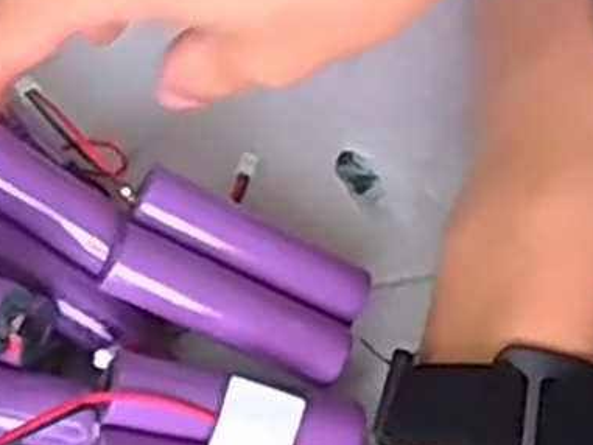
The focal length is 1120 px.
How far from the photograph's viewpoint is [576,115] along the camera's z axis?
258 millimetres

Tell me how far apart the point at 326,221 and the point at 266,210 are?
0.057 ft

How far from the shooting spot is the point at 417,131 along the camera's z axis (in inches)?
13.24

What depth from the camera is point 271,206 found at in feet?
1.075

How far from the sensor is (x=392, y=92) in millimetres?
339

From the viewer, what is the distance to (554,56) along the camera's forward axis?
267 mm

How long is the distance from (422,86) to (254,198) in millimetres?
62

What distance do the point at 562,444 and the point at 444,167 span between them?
0.377 feet

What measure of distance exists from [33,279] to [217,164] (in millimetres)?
66

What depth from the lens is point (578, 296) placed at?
250 mm

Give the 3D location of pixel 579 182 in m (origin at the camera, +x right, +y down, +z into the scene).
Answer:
(0.066, -0.009, 0.255)

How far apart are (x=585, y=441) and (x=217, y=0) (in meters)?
0.121

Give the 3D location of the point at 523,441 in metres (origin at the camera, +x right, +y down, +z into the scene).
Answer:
(0.049, 0.047, 0.237)

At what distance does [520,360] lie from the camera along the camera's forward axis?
9.63 inches

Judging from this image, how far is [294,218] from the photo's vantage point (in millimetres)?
327

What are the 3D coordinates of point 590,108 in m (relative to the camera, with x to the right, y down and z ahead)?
(0.069, -0.027, 0.257)

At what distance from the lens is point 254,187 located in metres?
0.328
